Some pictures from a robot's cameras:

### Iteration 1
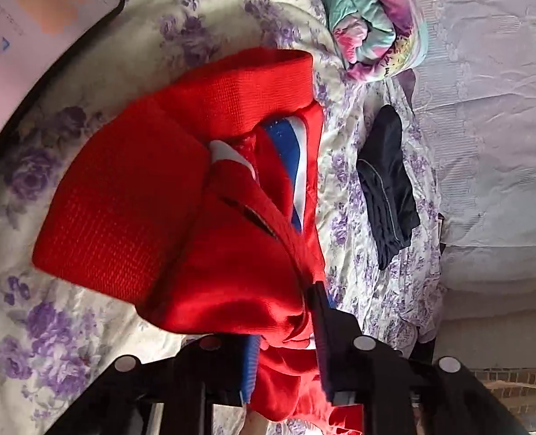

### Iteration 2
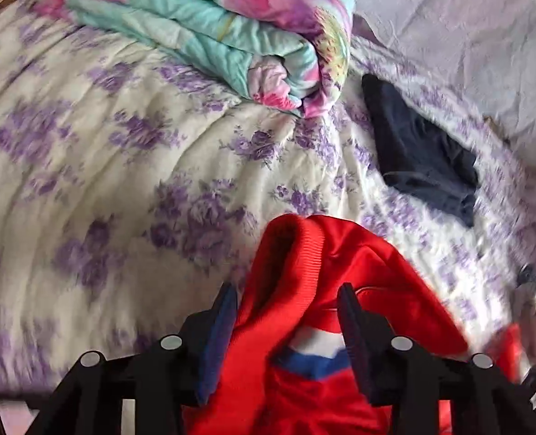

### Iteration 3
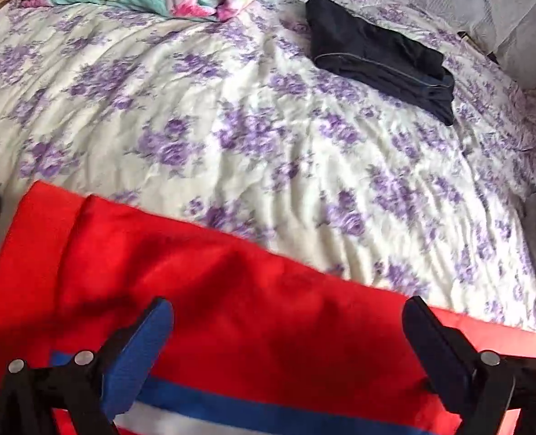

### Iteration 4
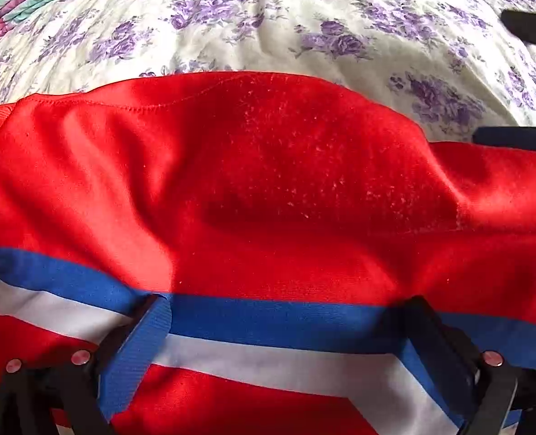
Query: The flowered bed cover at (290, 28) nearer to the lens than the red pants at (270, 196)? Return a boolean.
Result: false
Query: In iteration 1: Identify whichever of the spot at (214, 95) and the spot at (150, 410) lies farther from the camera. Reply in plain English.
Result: The spot at (214, 95) is the farther one.
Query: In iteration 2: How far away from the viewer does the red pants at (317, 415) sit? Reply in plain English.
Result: Roughly 138 millimetres from the viewpoint.
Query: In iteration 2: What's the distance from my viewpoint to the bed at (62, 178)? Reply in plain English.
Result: 148 millimetres, roughly.
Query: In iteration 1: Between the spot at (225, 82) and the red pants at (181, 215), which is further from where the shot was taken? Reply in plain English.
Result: The spot at (225, 82) is farther.
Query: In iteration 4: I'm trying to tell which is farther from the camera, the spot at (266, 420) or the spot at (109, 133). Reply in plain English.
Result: the spot at (109, 133)
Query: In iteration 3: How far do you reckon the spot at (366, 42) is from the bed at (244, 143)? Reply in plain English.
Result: About 323 millimetres apart.
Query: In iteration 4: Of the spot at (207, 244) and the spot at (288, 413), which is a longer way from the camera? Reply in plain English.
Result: It's the spot at (207, 244).
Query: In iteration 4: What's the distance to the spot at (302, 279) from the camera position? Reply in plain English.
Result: Roughly 96 millimetres from the viewpoint.
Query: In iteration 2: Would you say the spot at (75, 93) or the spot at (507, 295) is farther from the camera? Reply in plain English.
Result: I'd go with the spot at (507, 295).
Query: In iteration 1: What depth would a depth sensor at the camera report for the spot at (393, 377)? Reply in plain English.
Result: It's roughly 62 millimetres from the lens.
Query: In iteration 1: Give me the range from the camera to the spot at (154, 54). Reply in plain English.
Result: Roughly 114 millimetres from the viewpoint.
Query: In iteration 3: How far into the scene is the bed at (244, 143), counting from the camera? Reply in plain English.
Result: Estimated at 223 millimetres.
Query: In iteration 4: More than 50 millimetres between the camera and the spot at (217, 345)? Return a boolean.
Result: true
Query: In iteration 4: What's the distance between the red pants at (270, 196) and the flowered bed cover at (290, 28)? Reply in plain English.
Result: My estimate is 132 millimetres.
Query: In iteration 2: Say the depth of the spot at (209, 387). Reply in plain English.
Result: It's 70 millimetres away.
